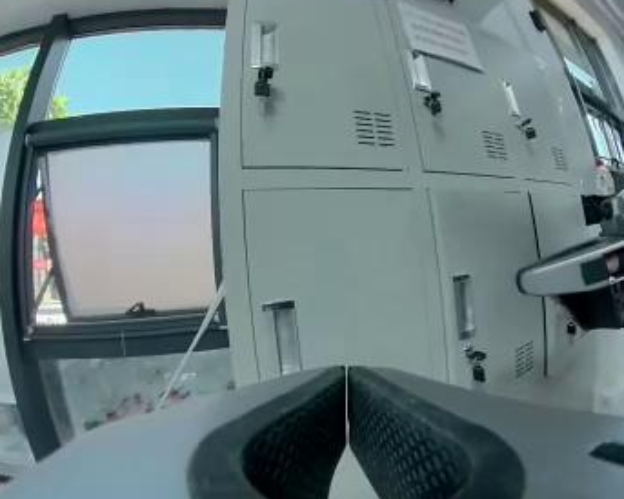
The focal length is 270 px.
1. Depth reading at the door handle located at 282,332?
around 354 millimeters
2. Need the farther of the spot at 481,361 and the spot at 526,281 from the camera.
the spot at 481,361
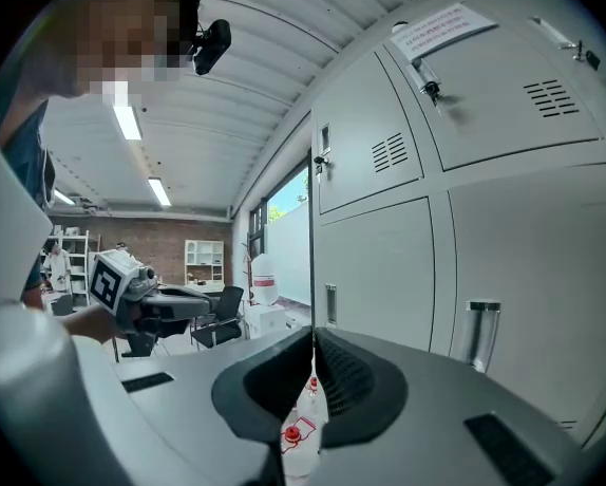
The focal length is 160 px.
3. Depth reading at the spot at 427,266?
around 195 millimeters
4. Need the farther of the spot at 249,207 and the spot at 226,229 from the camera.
the spot at 226,229
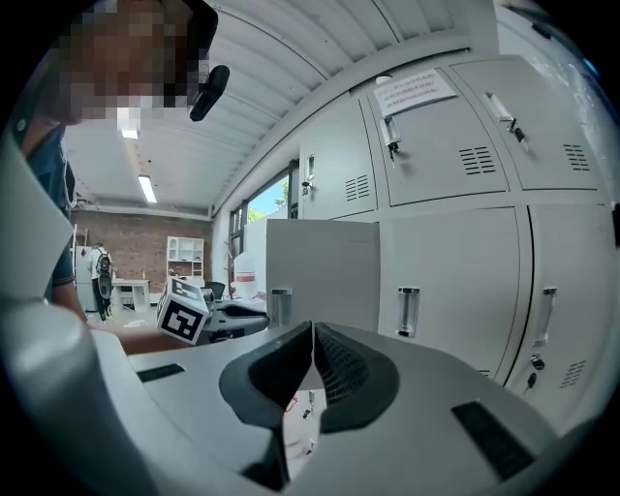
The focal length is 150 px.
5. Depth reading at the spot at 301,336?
around 86 millimeters
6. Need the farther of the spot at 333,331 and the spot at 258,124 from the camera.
the spot at 258,124
